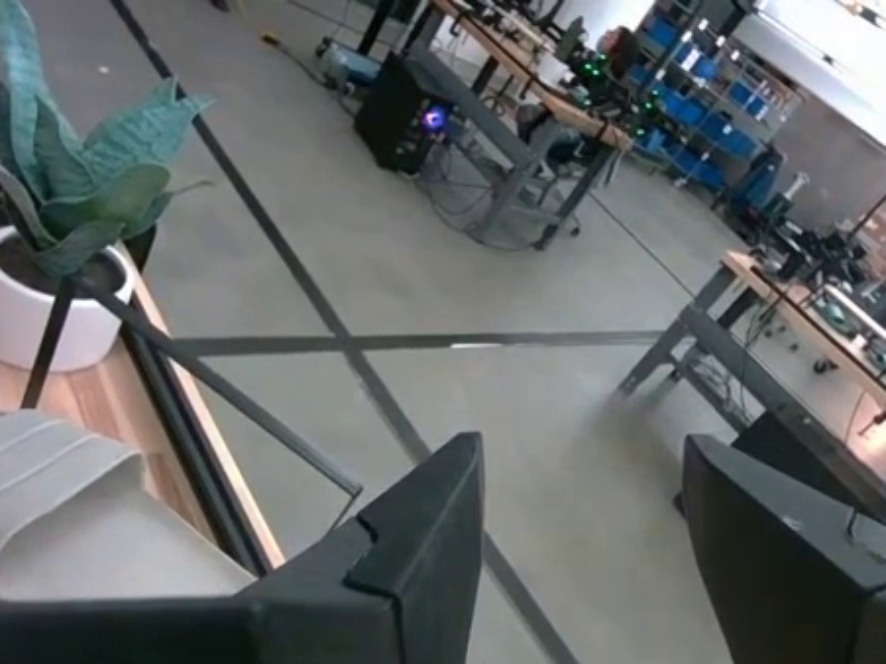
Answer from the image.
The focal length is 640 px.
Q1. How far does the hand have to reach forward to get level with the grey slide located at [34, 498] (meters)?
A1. 0.182 m

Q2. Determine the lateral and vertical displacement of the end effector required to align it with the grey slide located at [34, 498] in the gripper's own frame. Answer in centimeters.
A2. 27.0 cm left, 13.1 cm down

